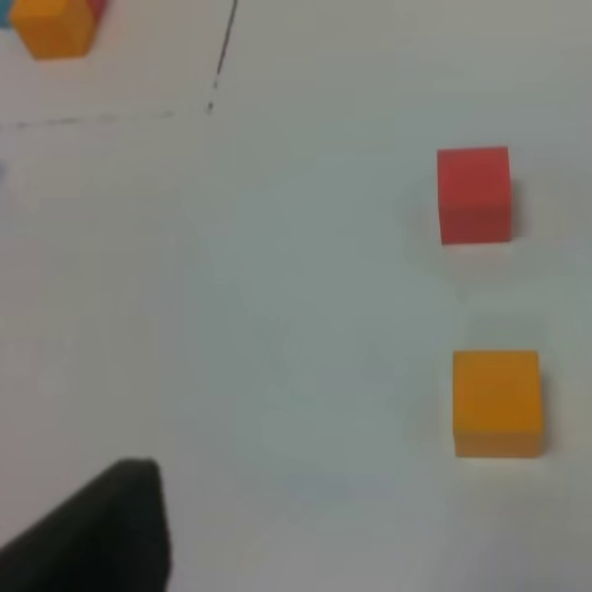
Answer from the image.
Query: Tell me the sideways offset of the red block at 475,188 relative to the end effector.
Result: Should be 41 mm to the right.
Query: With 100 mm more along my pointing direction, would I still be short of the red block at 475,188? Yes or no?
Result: yes
